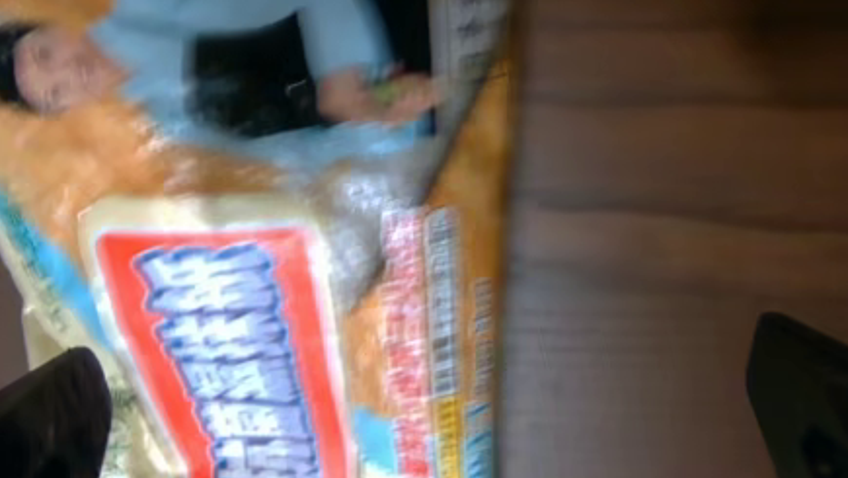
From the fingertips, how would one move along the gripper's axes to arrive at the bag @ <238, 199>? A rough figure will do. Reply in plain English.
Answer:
To get to the bag @ <238, 199>: 31 millimeters to the left, 16 millimeters up and 30 millimeters forward.
